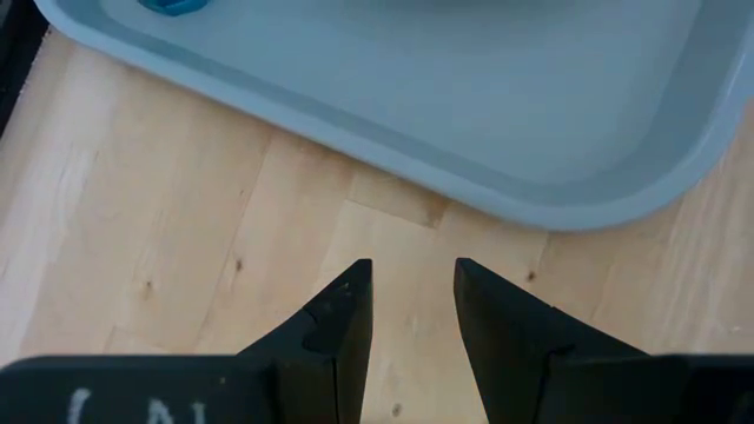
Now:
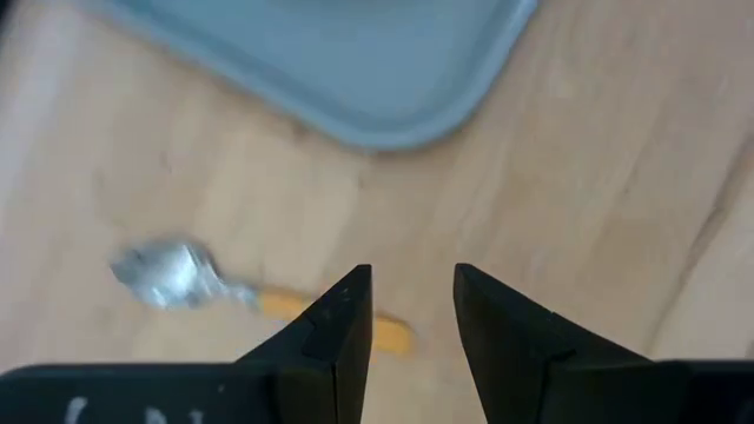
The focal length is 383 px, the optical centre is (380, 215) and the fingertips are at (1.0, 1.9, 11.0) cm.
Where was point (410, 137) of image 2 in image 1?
[594, 216]
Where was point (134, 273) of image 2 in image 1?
out of view
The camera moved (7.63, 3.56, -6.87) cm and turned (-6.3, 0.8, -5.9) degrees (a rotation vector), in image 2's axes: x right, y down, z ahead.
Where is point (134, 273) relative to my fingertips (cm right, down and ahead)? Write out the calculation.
Same point in image 1: out of view, so can't triangulate
Estimated depth ≈ 26.3 cm
Right of the camera ≈ -17.1 cm
Down from the camera ≈ 4.1 cm
From the fingertips = (right, down, depth) - fingertips = (-17.1, 4.1, 26.3) - (1.0, 1.9, 11.0) = (-18.1, 2.2, 15.3) cm
If I closed now, would that point be between the fingertips? no
